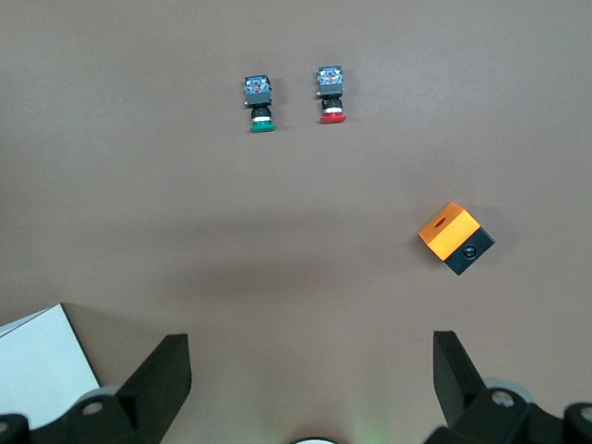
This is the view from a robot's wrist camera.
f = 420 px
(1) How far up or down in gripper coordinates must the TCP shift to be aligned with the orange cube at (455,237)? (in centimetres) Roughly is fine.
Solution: 6 cm down.
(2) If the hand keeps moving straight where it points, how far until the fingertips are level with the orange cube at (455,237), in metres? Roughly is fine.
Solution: Approx. 0.41 m.
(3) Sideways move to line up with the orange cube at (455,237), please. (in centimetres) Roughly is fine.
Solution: 18 cm to the right.
